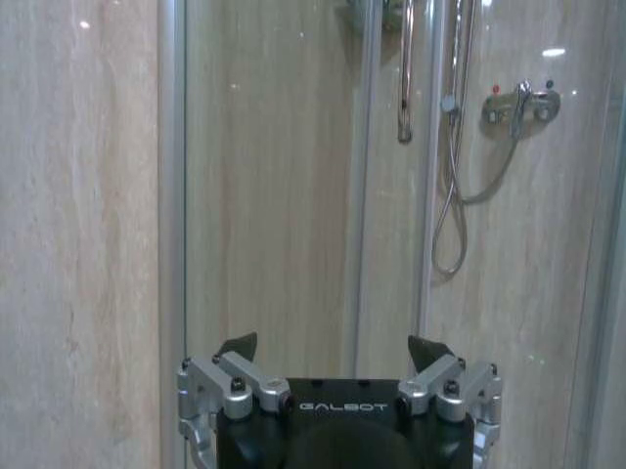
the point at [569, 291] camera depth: 899 mm
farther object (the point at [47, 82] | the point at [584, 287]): the point at [584, 287]
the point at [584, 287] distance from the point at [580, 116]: 352 mm
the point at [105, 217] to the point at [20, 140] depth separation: 86 mm
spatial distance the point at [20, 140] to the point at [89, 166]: 74 mm
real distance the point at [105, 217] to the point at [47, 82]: 144 mm
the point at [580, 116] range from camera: 867 mm
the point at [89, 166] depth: 452 mm
